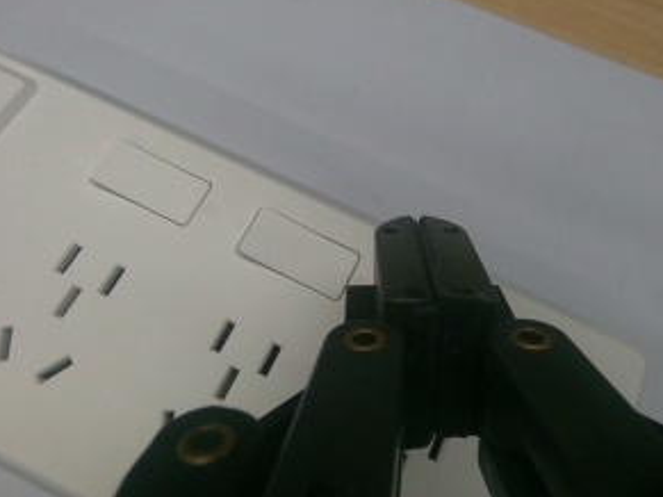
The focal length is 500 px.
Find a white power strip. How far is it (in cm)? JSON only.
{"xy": [115, 276], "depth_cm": 12.0}
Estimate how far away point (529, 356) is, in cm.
6.7
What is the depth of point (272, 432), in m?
0.06
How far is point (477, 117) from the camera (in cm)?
17.2
